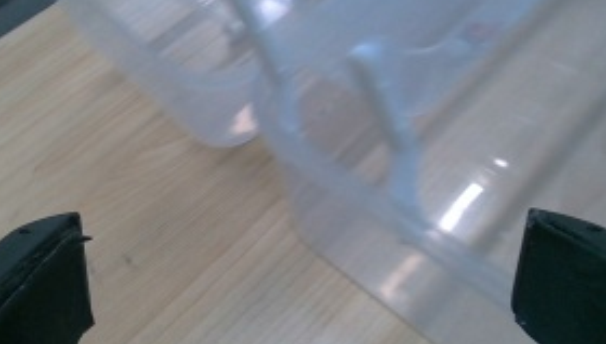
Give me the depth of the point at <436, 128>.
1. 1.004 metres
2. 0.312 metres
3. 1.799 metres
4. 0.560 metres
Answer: 2.
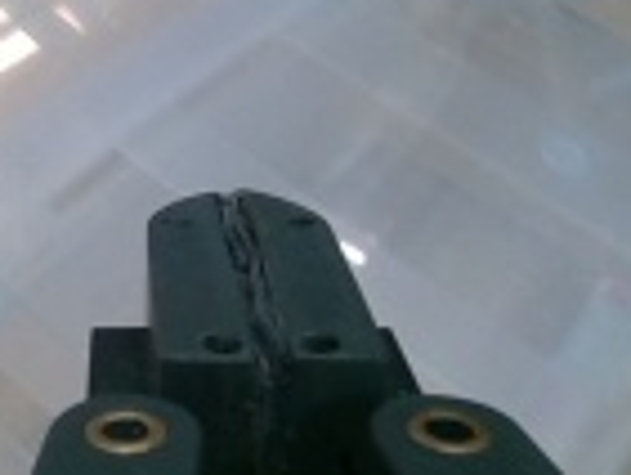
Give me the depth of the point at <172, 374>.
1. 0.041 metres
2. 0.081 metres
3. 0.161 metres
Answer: 2.
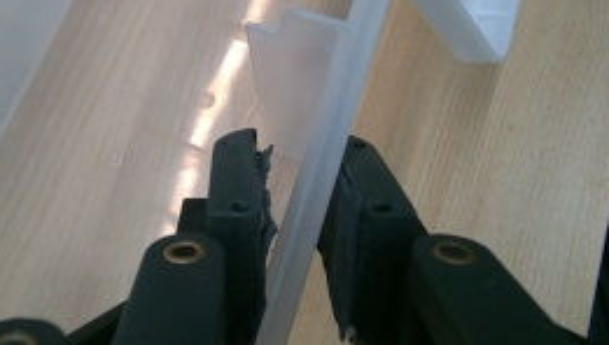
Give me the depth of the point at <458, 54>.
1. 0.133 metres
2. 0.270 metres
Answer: 1.
